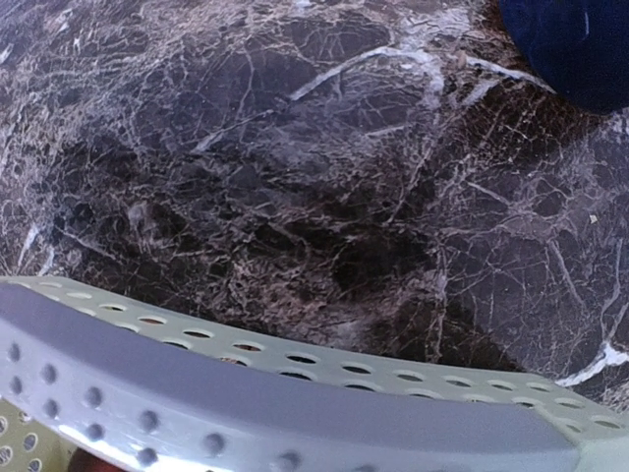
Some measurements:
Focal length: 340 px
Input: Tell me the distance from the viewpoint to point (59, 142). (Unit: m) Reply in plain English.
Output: Along the camera's viewing axis, point (59, 142) is 0.119 m out.
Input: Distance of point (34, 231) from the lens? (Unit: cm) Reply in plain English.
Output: The distance from the camera to point (34, 231) is 11.8 cm.
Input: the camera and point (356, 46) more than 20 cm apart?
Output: nope
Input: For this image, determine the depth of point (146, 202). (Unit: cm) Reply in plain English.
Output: The estimated depth of point (146, 202) from the camera is 11.4 cm.
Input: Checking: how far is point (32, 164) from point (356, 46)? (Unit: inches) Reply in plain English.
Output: A straight line from point (32, 164) to point (356, 46) would be 6.0 in long.
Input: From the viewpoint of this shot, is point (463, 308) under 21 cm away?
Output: yep
